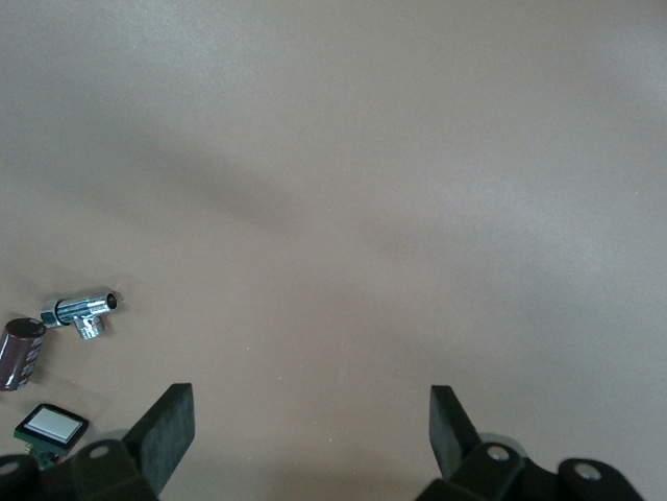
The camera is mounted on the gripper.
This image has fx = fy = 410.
- the brown cylinder @ (21, 354) lateral position vs fingertips: left: 271 millimetres
- fingertips to the brown cylinder @ (21, 354) along approach axis: 189 millimetres
- the small metal fitting @ (84, 309) L-R distance from jaws: left: 209 millimetres
- end effector to the small metal fitting @ (84, 309) axial: 184 millimetres
